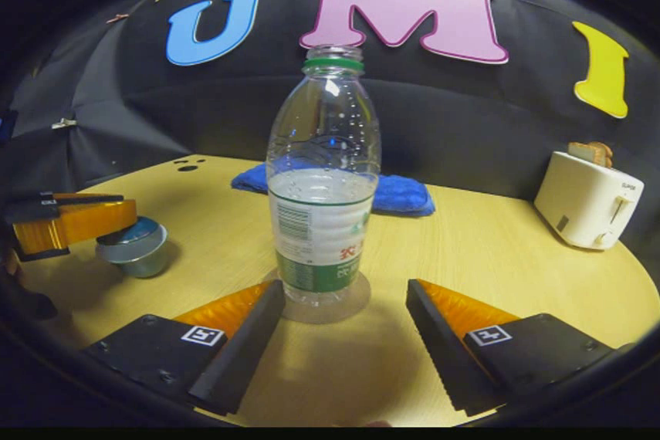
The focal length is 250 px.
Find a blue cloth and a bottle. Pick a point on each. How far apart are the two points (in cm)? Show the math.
Blue cloth: pixel (401, 198), depth ≈ 38.9 cm
Bottle: pixel (323, 155), depth ≈ 12.6 cm
Offset across the image ≈ 10.4 cm
Depth offset = 38.9 - 12.6 = 26.3 cm
Straight-line distance = sqrt(offset across the image^2 + depth offset^2) = sqrt(10.4^2 + 26.3^2) = 28.3 cm
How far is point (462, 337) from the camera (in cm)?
7.6
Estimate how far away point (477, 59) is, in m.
0.352
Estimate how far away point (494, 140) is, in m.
0.439
